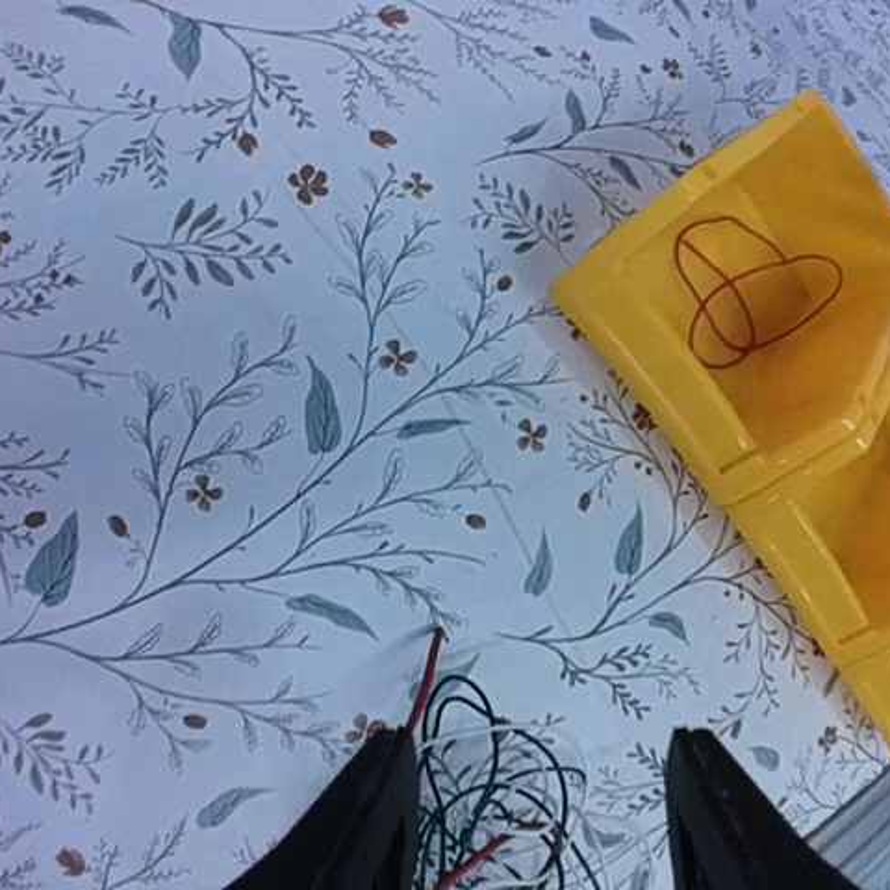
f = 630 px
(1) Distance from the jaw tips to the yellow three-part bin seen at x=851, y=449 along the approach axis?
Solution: ~152 millimeters
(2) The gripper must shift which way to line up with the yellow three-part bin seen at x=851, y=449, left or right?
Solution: right
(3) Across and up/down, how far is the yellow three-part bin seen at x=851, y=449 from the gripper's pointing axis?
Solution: 128 millimeters to the right / 21 millimeters down
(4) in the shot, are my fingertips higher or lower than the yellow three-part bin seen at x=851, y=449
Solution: lower
